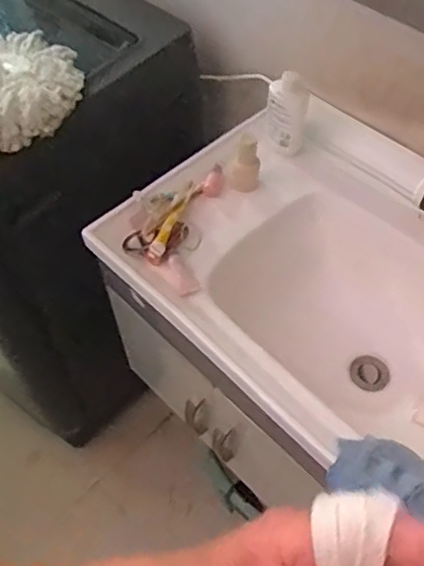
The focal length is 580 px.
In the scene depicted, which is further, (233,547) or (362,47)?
(362,47)

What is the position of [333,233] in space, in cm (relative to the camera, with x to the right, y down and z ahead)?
(19.3, -8.0, 91.4)

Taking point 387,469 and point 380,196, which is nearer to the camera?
point 387,469

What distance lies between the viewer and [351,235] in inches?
36.19

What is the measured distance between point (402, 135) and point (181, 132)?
1.364 ft

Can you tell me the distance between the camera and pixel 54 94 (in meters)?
0.825

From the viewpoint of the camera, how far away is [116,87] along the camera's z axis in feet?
3.029

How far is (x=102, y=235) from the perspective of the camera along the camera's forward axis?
0.825 m

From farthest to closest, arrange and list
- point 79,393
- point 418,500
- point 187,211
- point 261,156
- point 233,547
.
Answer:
point 79,393 → point 261,156 → point 187,211 → point 418,500 → point 233,547

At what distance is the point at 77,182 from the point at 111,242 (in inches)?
9.89

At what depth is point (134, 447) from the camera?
5.023ft

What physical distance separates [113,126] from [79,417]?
808 mm

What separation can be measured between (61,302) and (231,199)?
1.727 ft

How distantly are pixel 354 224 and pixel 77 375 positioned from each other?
0.809 m

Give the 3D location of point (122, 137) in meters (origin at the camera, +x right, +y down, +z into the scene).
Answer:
(-0.160, -0.261, 1.023)

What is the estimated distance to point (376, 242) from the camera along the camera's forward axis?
92.6cm

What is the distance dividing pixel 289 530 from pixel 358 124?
822 millimetres

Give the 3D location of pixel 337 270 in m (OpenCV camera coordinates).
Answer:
(0.205, -0.021, 0.942)

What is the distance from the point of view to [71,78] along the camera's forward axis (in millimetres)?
837

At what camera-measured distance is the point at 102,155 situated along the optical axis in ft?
3.343

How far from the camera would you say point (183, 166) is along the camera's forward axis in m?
0.891

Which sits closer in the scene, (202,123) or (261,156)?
(261,156)

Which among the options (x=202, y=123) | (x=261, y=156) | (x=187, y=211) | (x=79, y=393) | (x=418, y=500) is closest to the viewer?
(x=418, y=500)
